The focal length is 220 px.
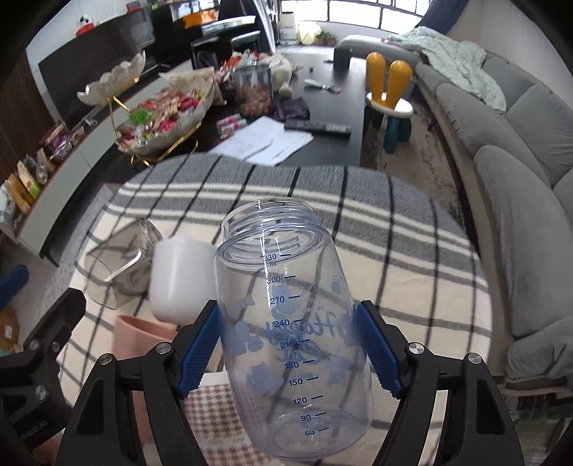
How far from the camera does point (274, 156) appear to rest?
0.42 meters

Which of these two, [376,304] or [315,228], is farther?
[376,304]

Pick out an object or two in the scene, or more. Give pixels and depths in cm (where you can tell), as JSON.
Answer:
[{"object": "plaid-covered tabletop", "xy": [412, 251], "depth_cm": 21.2}, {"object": "clear measuring cup", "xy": [287, 323]}]

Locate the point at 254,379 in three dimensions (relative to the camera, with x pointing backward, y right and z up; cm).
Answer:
(-7.8, -1.5, -5.4)

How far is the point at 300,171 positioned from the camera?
0.886 feet

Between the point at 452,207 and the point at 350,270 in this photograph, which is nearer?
the point at 350,270

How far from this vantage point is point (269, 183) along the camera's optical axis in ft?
0.87

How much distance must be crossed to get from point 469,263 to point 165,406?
0.972 feet

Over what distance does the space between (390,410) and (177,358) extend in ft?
0.61

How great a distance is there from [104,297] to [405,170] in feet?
3.94

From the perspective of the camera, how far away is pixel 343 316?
9.2cm

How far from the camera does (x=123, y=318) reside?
0.13 m

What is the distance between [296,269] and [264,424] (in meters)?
0.07

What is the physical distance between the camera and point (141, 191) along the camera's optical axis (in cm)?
28.0

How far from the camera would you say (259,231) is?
3.93 inches

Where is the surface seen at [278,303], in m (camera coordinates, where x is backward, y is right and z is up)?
(-0.087, -0.005, -0.023)

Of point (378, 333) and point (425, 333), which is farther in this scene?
point (425, 333)

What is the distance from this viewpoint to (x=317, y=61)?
2.713ft
